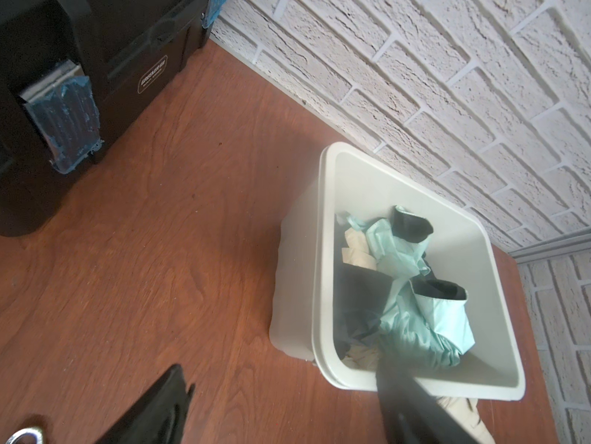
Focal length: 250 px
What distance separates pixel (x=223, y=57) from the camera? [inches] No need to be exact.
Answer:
17in
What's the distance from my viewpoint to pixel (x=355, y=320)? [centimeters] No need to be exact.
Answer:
21cm
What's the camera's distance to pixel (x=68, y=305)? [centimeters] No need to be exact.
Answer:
22cm
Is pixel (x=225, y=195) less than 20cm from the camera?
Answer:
No
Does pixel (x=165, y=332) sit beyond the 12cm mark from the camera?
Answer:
Yes
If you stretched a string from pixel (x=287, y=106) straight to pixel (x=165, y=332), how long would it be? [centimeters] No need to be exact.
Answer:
40cm
